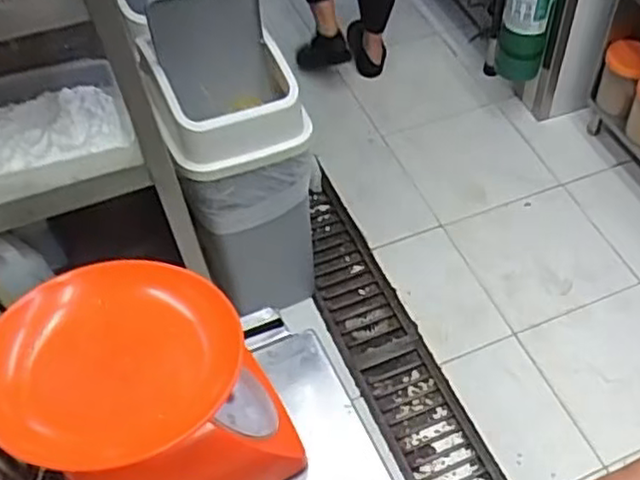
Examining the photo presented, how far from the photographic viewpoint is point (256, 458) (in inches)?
20.56

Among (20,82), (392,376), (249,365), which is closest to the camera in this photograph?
(249,365)

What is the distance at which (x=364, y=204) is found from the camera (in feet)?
6.14

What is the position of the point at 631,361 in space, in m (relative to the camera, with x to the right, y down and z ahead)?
(0.790, 0.304, 1.577)

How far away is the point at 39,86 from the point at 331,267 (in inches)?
30.49

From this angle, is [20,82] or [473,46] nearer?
[20,82]

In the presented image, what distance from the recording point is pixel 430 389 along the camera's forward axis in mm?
1561

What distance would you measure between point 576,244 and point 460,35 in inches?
33.11

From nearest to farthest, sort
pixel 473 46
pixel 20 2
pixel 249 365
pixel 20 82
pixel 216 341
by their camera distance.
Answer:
1. pixel 216 341
2. pixel 249 365
3. pixel 20 2
4. pixel 20 82
5. pixel 473 46

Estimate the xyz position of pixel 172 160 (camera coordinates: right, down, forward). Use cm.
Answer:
(-24.6, -12.6, 128.3)

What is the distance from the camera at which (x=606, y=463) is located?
1380mm

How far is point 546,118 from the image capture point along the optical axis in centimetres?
229.2

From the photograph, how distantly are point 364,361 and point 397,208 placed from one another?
471mm

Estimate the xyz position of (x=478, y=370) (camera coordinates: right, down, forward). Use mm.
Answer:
(394, 323, 1594)

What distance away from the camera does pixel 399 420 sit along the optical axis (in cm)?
150.9

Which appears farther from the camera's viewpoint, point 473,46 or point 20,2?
point 473,46

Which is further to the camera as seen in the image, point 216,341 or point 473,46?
point 473,46

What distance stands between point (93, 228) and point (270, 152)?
1.293 feet

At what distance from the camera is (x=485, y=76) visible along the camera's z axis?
2278 millimetres

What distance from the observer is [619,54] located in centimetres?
191.6

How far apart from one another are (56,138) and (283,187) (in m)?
0.40

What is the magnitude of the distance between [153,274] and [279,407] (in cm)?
16.4

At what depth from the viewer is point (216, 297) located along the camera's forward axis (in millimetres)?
506
